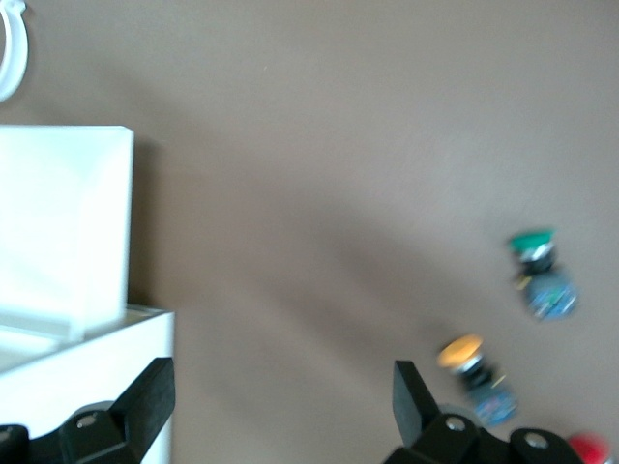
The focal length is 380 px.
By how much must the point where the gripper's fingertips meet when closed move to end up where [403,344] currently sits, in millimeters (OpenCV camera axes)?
(112, 62, 246)

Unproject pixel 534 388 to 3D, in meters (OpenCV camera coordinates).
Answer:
(0.224, 0.156, 0.373)

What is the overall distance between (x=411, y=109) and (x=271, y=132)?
0.161 metres

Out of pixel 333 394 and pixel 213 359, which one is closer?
pixel 333 394

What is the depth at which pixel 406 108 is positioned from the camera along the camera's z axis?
0.395 m

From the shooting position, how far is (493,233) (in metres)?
0.377

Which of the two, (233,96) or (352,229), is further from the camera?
(233,96)

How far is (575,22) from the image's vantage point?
0.345 metres

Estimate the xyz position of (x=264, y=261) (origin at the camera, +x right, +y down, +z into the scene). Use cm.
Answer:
(-5.7, 3.4, 45.5)

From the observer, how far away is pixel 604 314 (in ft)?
1.155

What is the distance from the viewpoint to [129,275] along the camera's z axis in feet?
1.698

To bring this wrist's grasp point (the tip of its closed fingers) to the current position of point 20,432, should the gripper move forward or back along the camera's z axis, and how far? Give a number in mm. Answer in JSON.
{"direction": "back", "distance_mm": 52}

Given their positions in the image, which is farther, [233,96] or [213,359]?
[213,359]

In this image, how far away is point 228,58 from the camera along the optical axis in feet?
1.489

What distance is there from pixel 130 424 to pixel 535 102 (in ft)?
1.345

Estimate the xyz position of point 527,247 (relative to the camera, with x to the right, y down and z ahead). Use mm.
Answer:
(202, 14, 349)

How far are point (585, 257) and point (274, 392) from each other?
14.55 inches

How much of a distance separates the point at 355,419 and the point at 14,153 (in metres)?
0.542

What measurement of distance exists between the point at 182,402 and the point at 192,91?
1.350ft

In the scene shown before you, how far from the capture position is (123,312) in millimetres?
473

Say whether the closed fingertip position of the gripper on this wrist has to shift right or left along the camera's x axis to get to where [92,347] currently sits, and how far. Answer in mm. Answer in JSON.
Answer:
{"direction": "left", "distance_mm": 212}

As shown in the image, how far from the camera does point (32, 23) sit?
0.545 meters

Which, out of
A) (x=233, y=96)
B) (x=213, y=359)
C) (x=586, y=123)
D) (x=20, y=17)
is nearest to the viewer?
(x=586, y=123)

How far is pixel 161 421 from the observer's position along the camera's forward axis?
0.453 feet

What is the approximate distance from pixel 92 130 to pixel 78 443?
1.413 ft

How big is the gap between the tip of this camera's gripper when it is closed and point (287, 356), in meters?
0.303

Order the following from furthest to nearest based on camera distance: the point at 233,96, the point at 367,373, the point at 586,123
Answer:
the point at 233,96
the point at 367,373
the point at 586,123
